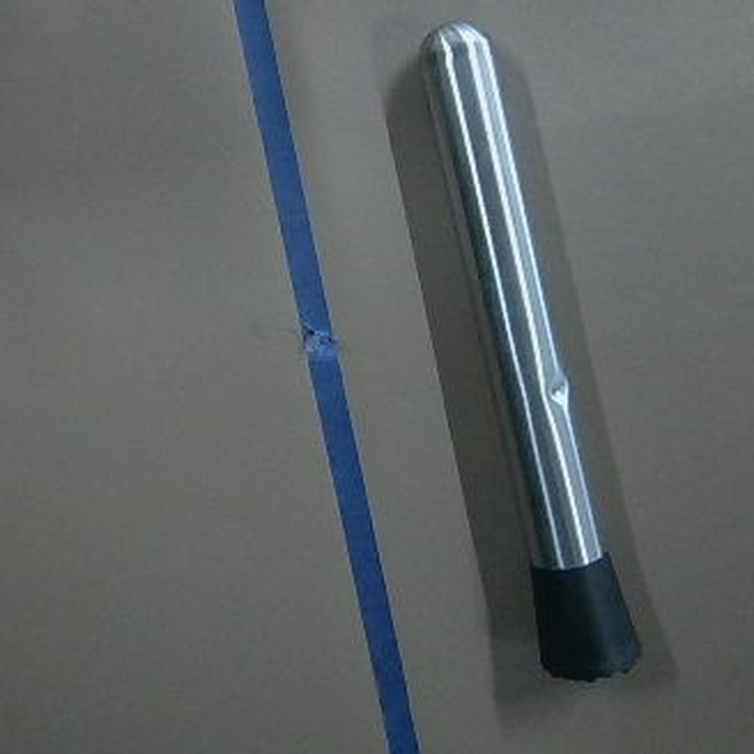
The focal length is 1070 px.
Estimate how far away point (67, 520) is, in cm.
34.8
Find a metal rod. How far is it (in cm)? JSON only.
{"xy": [460, 72], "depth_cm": 32.9}
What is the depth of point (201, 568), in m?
0.350
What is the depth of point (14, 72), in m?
0.341
